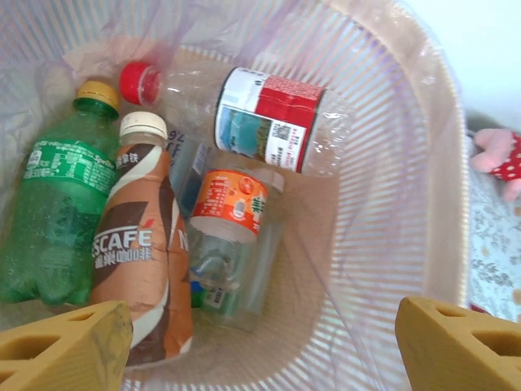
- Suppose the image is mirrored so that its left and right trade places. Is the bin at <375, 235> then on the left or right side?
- Left.
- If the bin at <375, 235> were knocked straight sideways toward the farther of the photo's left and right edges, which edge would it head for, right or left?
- Left.
